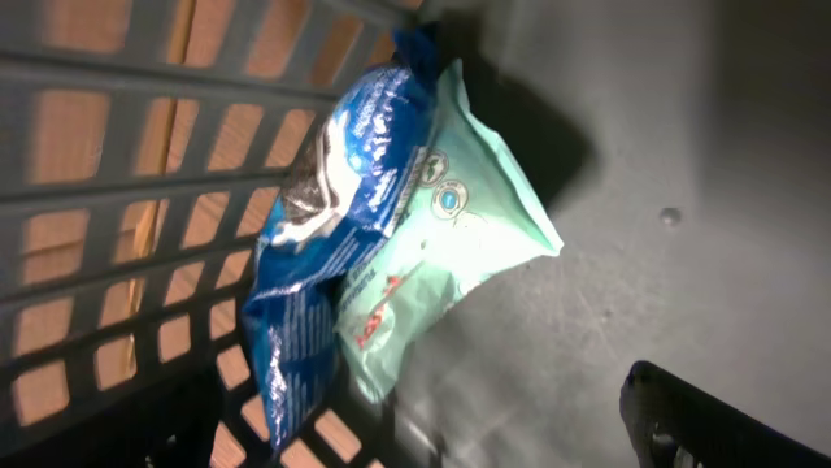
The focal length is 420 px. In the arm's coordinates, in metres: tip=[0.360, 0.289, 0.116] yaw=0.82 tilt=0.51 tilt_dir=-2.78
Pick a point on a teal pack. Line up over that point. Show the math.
Teal pack: pixel (474, 229)
Going straight down, the gripper lands at: (515, 269)
Error right in the picture ≈ -0.006 m
Error up in the picture ≈ 0.024 m
Picture right, in the arm's axes = (cos(yaw), sin(yaw)) = (cos(0.82), sin(0.82)) = (0.682, 0.731)
Picture up, in the arm's axes = (-sin(yaw), cos(yaw)) = (-0.731, 0.682)
Move = error right × picture right + error up × picture up = -0.006 × (0.682, 0.731) + 0.024 × (-0.731, 0.682) = (-0.022, 0.012) m
Target = tip + move = (0.360, 0.289) + (-0.022, 0.012) = (0.338, 0.301) m
Distance to move = √((-0.022)² + 0.012²) = 0.025 m
Lined up to begin with (within 0.02 m)? 0.025 ≥ 0.02, so no
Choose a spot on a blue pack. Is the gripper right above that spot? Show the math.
Blue pack: pixel (339, 207)
Going straight down, the gripper lands at: (515, 269)
Error right in the picture ≈ -0.051 m
Error up in the picture ≈ 0.030 m
Picture right, in the arm's axes = (cos(yaw), sin(yaw)) = (cos(0.82), sin(0.82)) = (0.682, 0.731)
Picture up, in the arm's axes = (-sin(yaw), cos(yaw)) = (-0.731, 0.682)
Move = error right × picture right + error up × picture up = -0.051 × (0.682, 0.731) + 0.030 × (-0.731, 0.682) = (-0.057, -0.017) m
Target = tip + move = (0.360, 0.289) + (-0.057, -0.017) = (0.303, 0.272) m
Distance to move = √((-0.057)² + (-0.017)²) = 0.059 m
Lined up (within 0.02 m)? 0.059 ≥ 0.02, so no
